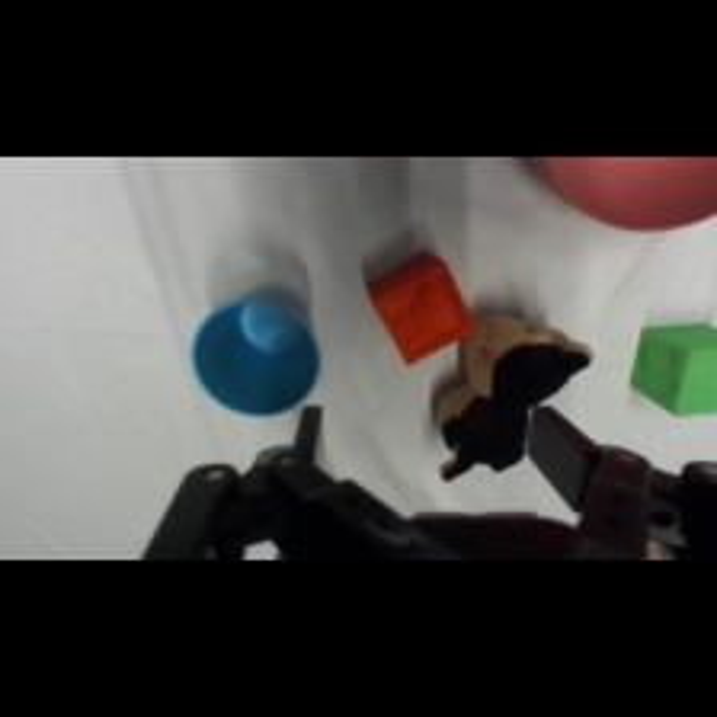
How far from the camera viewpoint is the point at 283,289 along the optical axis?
304 mm

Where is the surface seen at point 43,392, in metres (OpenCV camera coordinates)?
(-0.269, 0.024, 0.328)

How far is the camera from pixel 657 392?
0.319 meters

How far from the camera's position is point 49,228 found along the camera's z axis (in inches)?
11.03

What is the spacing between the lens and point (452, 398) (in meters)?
0.316

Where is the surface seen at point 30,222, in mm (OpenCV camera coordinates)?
(-237, -102, 278)

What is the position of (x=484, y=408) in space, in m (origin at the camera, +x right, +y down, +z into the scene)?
(0.094, 0.034, 0.290)

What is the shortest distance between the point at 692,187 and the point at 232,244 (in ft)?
1.059

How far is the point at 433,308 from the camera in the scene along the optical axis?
0.266 metres

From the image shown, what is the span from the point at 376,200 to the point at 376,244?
1.24 inches

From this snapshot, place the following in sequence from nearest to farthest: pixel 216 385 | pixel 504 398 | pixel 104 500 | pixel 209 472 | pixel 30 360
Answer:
pixel 209 472 < pixel 216 385 < pixel 504 398 < pixel 30 360 < pixel 104 500

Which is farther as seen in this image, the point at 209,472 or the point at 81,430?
the point at 81,430

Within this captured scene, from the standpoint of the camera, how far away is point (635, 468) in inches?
4.03

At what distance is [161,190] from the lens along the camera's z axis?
27.4 cm

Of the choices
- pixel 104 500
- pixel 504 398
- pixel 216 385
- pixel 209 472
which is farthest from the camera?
pixel 104 500

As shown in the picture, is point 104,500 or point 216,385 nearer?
point 216,385

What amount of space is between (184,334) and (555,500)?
0.391m

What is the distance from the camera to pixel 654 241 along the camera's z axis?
303 mm

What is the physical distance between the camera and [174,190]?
274mm

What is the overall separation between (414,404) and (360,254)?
0.140 m

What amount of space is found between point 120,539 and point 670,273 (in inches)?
22.12

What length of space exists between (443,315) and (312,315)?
10.6 centimetres

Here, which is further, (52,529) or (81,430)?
(52,529)
